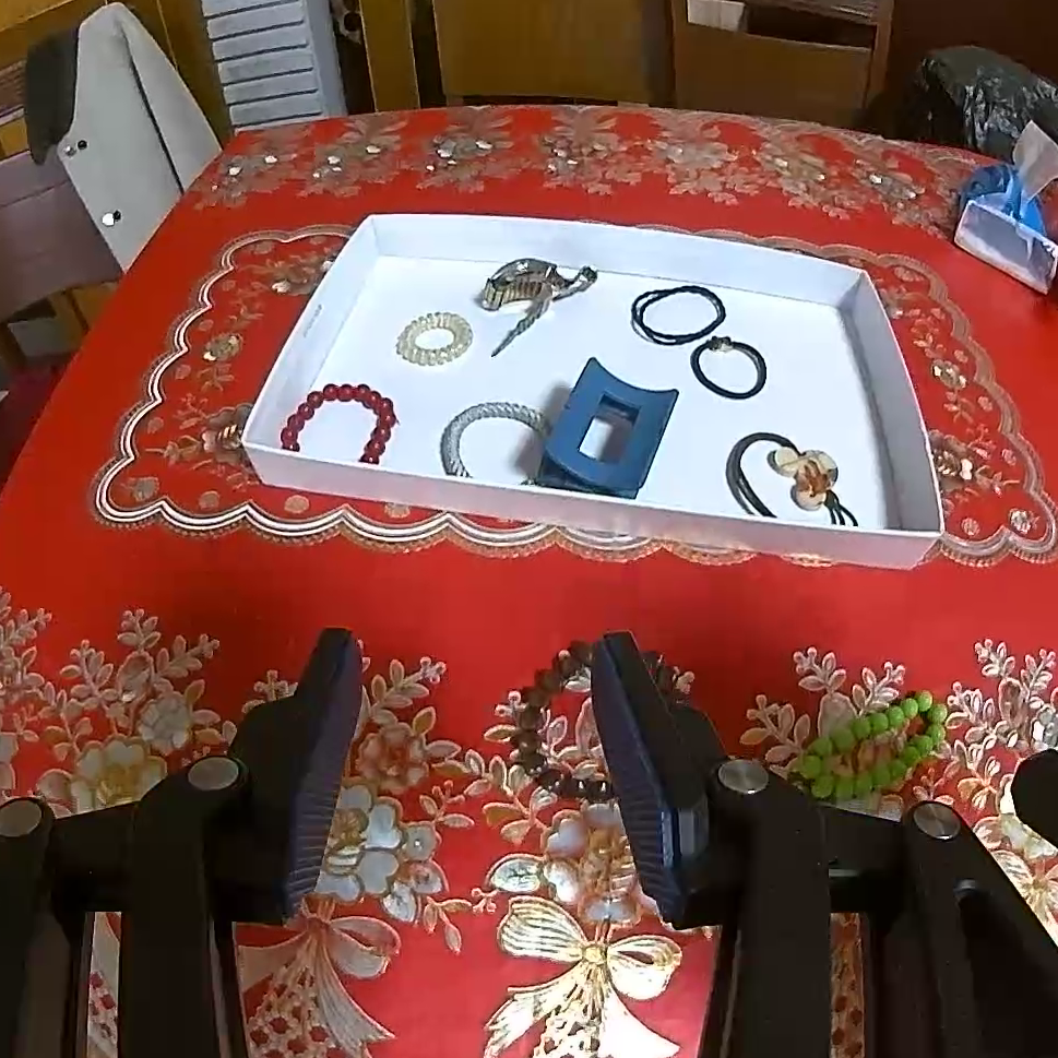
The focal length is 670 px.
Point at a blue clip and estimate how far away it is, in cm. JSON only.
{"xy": [569, 470], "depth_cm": 29.4}
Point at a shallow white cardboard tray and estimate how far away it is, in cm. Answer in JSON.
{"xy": [836, 390], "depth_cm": 35.2}
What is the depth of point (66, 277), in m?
0.868
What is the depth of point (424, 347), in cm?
38.9
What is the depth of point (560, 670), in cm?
26.7
